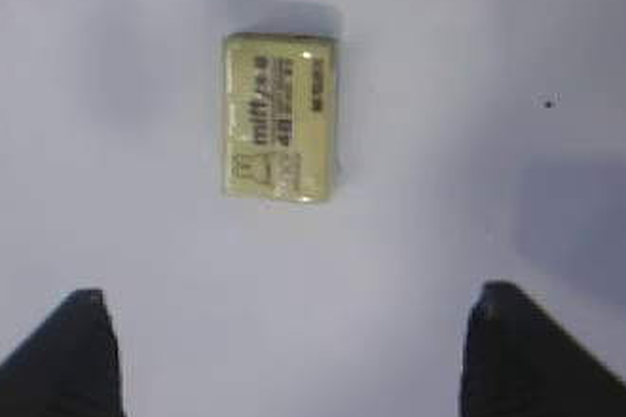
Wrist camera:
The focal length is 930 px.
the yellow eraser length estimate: 3.2 cm
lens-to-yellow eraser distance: 18.0 cm
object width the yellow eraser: 2.2 cm
